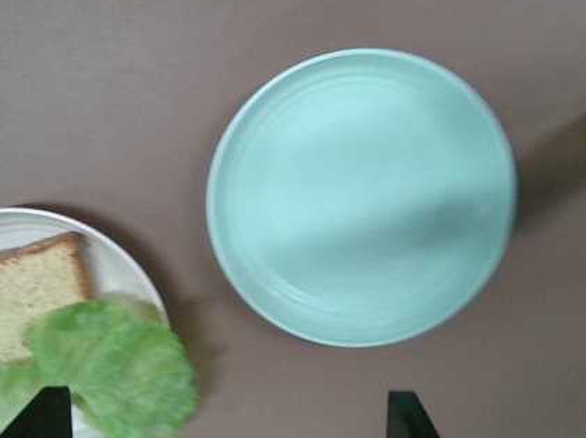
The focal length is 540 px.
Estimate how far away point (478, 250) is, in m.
0.37
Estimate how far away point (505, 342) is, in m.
0.40
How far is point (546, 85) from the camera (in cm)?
35.9
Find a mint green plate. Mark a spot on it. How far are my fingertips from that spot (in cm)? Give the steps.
Where the fingertips would meet: pixel (235, 402), depth ≈ 16.4 cm
Mint green plate: pixel (361, 193), depth ≈ 37.0 cm
Ahead = object depth - fingertip depth = 37.0 - 16.4 = 20.6 cm
Right of the fingertips ≈ 7.3 cm
Down from the fingertips ≈ -6.9 cm
Total distance = sqrt(ahead^2 + right^2 + down^2) = sqrt(20.6^2 + 7.3^2 + (-6.9)^2) = 22.9 cm
